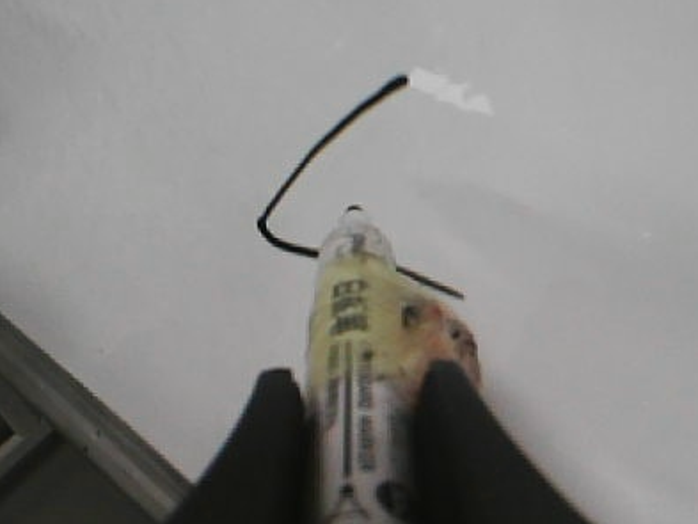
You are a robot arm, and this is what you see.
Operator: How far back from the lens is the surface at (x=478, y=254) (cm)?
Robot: 22.1 cm.
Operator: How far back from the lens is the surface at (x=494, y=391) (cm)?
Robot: 22.2 cm.
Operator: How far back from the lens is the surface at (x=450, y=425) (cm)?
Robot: 9.6 cm.
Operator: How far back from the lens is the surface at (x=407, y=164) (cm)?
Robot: 23.3 cm.
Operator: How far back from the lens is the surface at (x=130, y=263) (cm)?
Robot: 31.2 cm.
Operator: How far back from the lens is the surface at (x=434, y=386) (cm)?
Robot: 10.6 cm.
